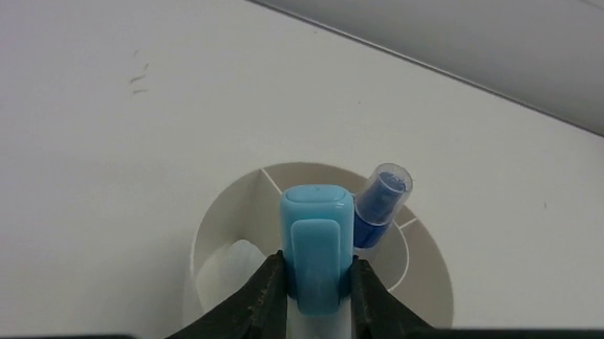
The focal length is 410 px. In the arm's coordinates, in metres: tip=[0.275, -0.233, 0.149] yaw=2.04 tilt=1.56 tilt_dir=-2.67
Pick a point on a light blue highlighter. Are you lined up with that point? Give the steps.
Light blue highlighter: pixel (314, 227)
Going straight down, the gripper lands at: (320, 269)
Offset right in the picture ≈ -0.011 m
Offset up in the picture ≈ -0.001 m
Picture right, in the arm's axes = (cos(yaw), sin(yaw)) = (cos(2.04), sin(2.04)) = (-0.452, 0.892)
Picture up, in the arm's axes = (-sin(yaw), cos(yaw)) = (-0.892, -0.452)
Move = offset right * picture right + offset up * picture up = -0.011 * (-0.452, 0.892) + (-0.001) * (-0.892, -0.452) = (0.006, -0.009) m
Target = tip + move = (0.275, -0.233) + (0.006, -0.009) = (0.281, -0.242) m
Distance to move = sqrt(0.006^2 + (-0.009)^2) = 0.011 m
Lined up (within 0.02 m)? 0.011 < 0.02, so yes
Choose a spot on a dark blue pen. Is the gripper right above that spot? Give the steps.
Dark blue pen: pixel (379, 202)
Going straight down, the gripper lands at: (320, 269)
Offset right in the picture ≈ 0.028 m
Offset up in the picture ≈ 0.042 m
Picture right, in the arm's axes = (cos(yaw), sin(yaw)) = (cos(2.04), sin(2.04)) = (-0.452, 0.892)
Picture up, in the arm's axes = (-sin(yaw), cos(yaw)) = (-0.892, -0.452)
Move = offset right * picture right + offset up * picture up = 0.028 * (-0.452, 0.892) + 0.042 * (-0.892, -0.452) = (-0.050, 0.006) m
Target = tip + move = (0.275, -0.233) + (-0.050, 0.006) = (0.225, -0.227) m
Distance to move = sqrt((-0.050)^2 + 0.006^2) = 0.050 m
Lined up (within 0.02 m)? 0.050 >= 0.02, so no
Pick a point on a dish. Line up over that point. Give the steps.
Dish: pixel (424, 254)
Going straight down, the gripper lands at: (320, 269)
Offset right in the picture ≈ 0.093 m
Offset up in the picture ≈ 0.067 m
Picture right, in the arm's axes = (cos(yaw), sin(yaw)) = (cos(2.04), sin(2.04)) = (-0.452, 0.892)
Picture up, in the arm's axes = (-sin(yaw), cos(yaw)) = (-0.892, -0.452)
Move = offset right * picture right + offset up * picture up = 0.093 * (-0.452, 0.892) + 0.067 * (-0.892, -0.452) = (-0.102, 0.053) m
Target = tip + move = (0.275, -0.233) + (-0.102, 0.053) = (0.173, -0.180) m
Distance to move = sqrt((-0.102)^2 + 0.053^2) = 0.115 m
Lined up before moving (within 0.02 m)? 0.115 >= 0.02, so no
